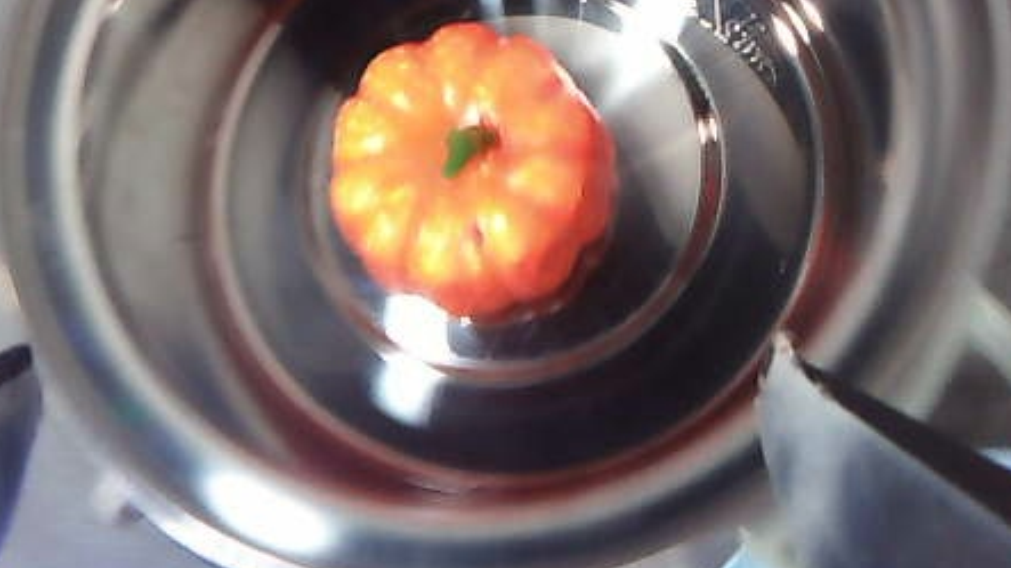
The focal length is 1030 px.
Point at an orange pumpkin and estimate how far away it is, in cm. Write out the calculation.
Location: (473, 179)
Opposite edges: (473, 23), (473, 315)
Span in the image = 315 − 23 = 292 px
Actual span ≈ 7.8 cm
Depth = focal length × actual span / span in the image = 1030 × 7.8 / 292 = 27.5 cm
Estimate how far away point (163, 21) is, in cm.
29.6
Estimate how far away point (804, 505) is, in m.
0.12
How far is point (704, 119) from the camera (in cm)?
33.4
